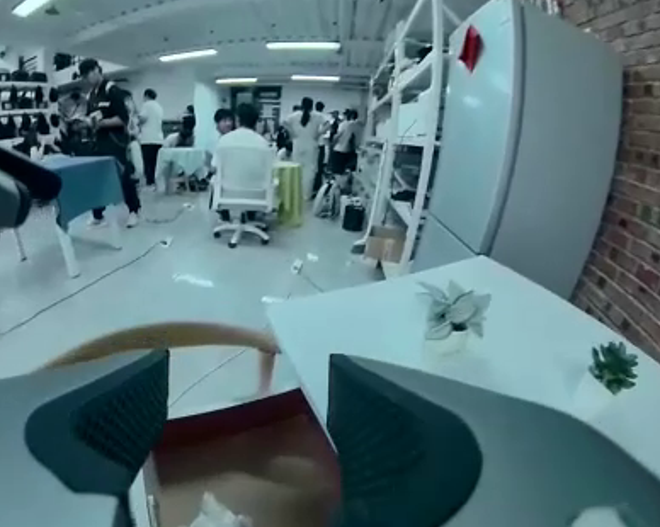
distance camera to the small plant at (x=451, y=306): 307 mm
